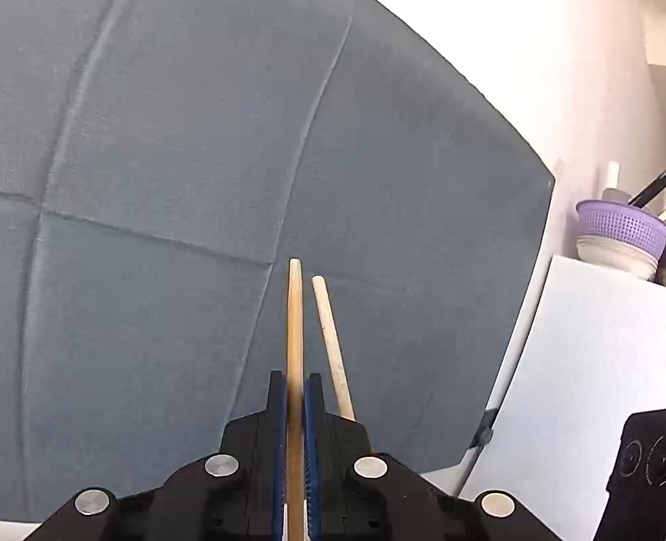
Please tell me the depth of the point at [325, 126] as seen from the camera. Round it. roughly 38 cm
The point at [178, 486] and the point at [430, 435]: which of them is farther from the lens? the point at [430, 435]
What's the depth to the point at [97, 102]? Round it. roughly 25 cm
